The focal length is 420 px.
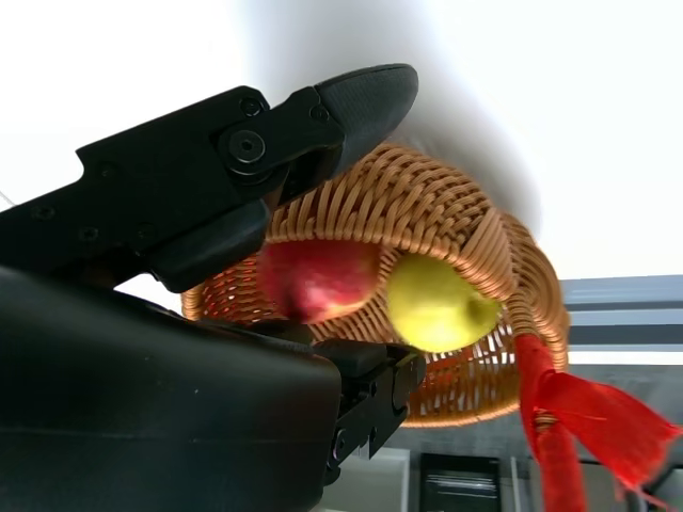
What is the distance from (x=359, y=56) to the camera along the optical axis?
19.3cm

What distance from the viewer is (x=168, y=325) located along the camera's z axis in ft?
0.21

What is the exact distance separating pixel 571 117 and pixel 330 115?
163 millimetres

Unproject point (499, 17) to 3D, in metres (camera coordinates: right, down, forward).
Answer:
(0.064, -0.100, 0.172)

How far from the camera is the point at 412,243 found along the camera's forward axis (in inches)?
6.22

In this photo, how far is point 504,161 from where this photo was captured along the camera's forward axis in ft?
0.74

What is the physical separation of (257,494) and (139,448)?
0.083 feet

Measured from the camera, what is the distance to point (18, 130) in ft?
0.84

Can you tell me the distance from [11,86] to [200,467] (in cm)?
26.7

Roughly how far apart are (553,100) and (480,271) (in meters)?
0.10

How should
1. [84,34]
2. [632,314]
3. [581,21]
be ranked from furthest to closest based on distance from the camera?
[632,314] → [84,34] → [581,21]

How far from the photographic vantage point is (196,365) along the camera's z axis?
0.06m

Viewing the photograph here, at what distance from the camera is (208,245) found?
7.5 cm

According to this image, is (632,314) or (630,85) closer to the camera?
(630,85)

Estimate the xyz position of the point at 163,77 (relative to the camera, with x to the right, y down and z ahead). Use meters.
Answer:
(-0.093, -0.094, 0.215)

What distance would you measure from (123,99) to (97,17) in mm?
43

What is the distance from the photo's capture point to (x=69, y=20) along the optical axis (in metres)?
0.20

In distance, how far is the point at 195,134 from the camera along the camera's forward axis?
0.08 m

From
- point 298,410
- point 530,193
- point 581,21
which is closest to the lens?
point 298,410

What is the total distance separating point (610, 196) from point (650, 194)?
0.063ft

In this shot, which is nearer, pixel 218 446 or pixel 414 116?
pixel 218 446

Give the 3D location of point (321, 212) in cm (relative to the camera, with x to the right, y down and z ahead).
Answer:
(-0.9, -1.7, 15.9)

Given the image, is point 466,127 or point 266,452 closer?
point 266,452
